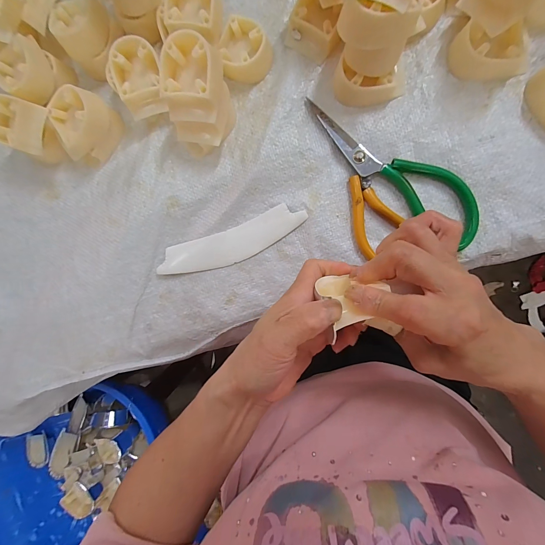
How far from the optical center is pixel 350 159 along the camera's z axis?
258 mm

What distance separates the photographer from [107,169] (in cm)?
29.8

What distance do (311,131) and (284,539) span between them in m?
0.313

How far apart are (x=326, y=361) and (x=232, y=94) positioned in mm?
314

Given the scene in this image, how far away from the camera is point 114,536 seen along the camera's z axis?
0.650 ft

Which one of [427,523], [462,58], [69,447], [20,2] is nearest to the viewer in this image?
[427,523]

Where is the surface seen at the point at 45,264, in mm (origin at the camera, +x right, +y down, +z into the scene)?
(-251, -9, 305)

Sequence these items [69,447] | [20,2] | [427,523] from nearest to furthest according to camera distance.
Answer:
[427,523] < [20,2] < [69,447]

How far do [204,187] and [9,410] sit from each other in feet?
1.028

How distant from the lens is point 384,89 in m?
0.245

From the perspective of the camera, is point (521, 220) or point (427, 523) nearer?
point (427, 523)

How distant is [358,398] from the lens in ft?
0.841

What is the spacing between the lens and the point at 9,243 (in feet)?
1.029

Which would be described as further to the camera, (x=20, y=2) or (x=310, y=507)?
(x=20, y=2)

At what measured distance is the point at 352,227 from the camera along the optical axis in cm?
26.4

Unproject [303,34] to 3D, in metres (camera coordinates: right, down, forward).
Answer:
(0.030, -0.226, 0.263)

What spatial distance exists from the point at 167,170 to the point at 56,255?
0.155 metres

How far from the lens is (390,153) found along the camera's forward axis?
10.17 inches

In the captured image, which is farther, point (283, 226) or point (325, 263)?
point (283, 226)

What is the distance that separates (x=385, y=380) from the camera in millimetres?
277

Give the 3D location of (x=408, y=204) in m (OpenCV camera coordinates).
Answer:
(0.126, -0.063, 0.256)

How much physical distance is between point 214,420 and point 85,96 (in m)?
0.307

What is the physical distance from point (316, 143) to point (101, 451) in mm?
563
